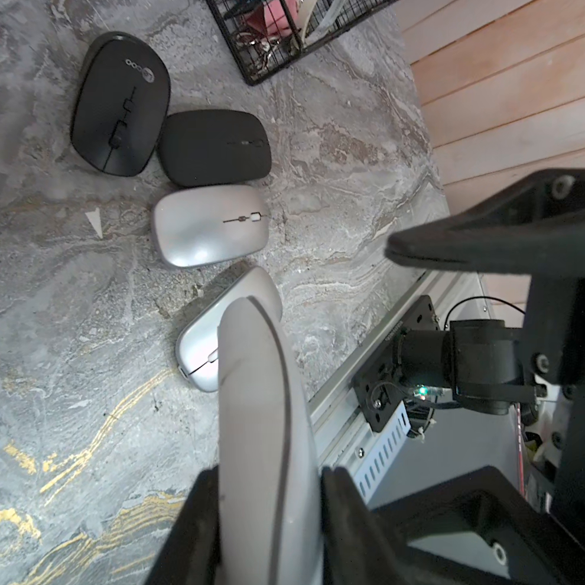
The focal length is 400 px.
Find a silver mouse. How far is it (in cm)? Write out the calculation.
Position in the image: (209, 223)
Edges: (204, 187), (216, 261)
Size in the image = sqrt((216 - 204)^2 + (261 - 187)^2) = 75 px
True size ≈ 5.5 cm
Depth = focal length * true size / size in the image = 400 * 5.5 / 75 = 29.3 cm
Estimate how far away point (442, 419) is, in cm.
55.4
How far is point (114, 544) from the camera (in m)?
0.26
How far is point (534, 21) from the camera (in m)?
0.53
